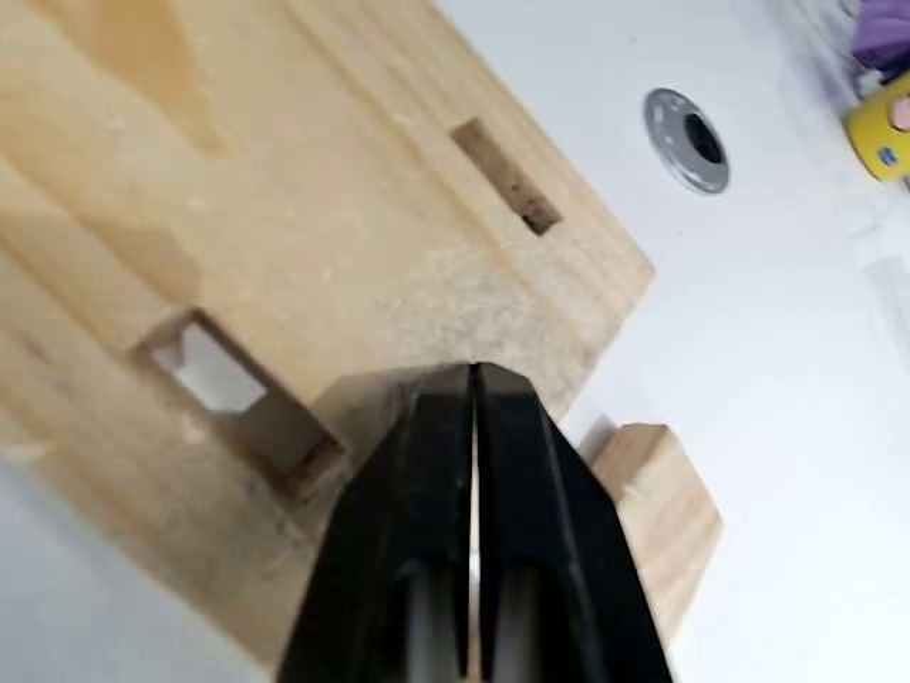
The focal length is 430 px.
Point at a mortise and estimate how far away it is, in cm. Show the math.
Position in the image: (516, 188)
Endpoints: (463, 126), (549, 228)
Span in the image = √((549 − 463)² + (228 − 126)²) = 133 px
Actual span ≈ 3.7 cm
Depth = focal length × actual span ÷ span in the image = 430 × 3.7 ÷ 133 = 12.0 cm
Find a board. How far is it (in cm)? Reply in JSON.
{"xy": [304, 178], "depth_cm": 9.1}
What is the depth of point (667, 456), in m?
0.118
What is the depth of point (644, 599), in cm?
5.3
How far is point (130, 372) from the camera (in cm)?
6.9
